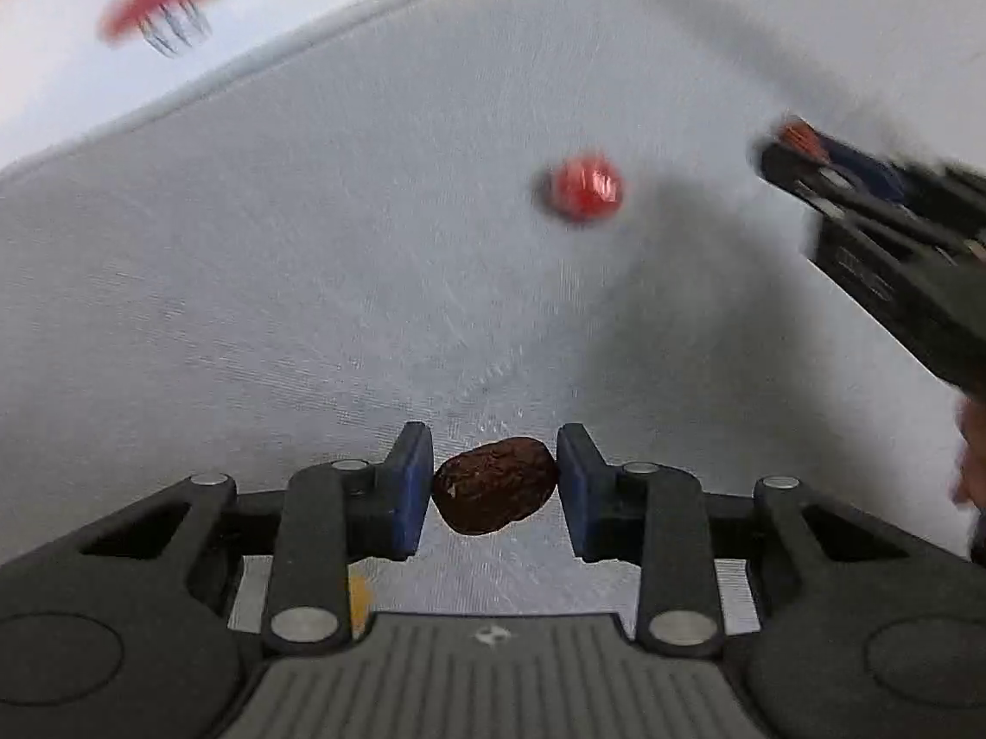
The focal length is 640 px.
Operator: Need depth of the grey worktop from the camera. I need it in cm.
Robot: 23.5 centimetres.
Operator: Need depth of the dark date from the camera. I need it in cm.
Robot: 13.0 centimetres.
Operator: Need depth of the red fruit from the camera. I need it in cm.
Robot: 27.3 centimetres.
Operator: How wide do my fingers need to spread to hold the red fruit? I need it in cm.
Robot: 3.2 centimetres.
